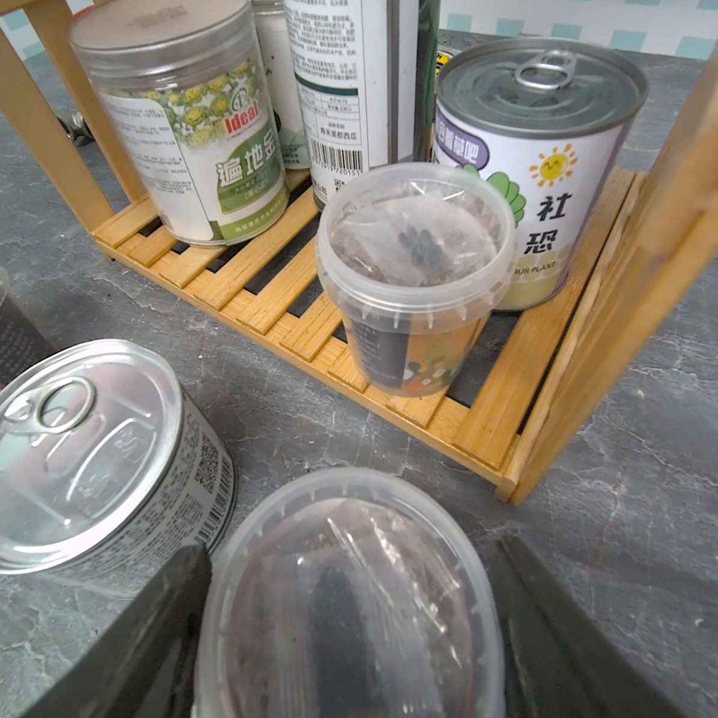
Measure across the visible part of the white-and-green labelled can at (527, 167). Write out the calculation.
True size ≈ 6.8 cm
Endpoints: (435, 127), (596, 197)
Size in pixels = √((596 − 435)² + (197 − 127)²) = 176 px
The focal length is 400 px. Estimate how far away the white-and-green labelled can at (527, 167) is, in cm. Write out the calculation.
Depth = focal length × true size / size in pixels = 400 × 6.8 / 176 = 15.5 cm
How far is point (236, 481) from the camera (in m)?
0.184
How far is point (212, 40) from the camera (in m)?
0.177
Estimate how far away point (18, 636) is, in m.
0.157
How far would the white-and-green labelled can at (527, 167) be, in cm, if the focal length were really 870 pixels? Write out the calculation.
Depth = focal length × true size / size in pixels = 870 × 6.8 / 176 = 33.6 cm
